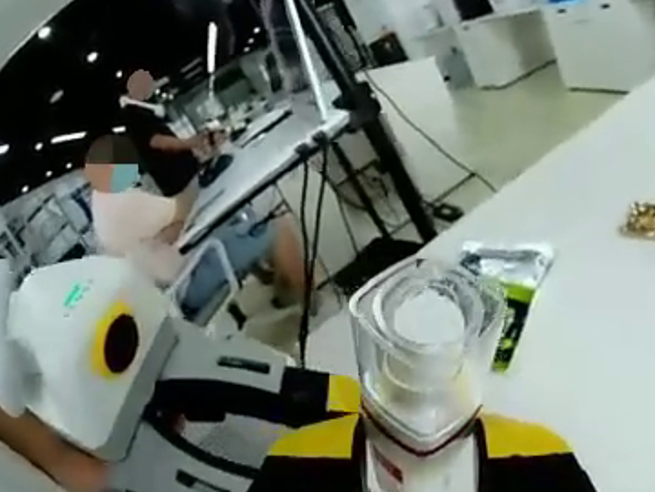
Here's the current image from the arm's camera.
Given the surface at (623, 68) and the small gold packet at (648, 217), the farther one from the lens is the surface at (623, 68).
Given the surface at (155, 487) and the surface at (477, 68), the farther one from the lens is the surface at (477, 68).
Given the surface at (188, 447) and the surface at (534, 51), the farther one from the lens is the surface at (534, 51).
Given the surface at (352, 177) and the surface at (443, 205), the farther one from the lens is the surface at (443, 205).
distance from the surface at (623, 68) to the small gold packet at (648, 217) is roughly 2.55 m
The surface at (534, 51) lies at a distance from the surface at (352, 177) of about 2.79 m.
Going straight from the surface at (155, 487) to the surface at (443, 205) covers 2.01 m.
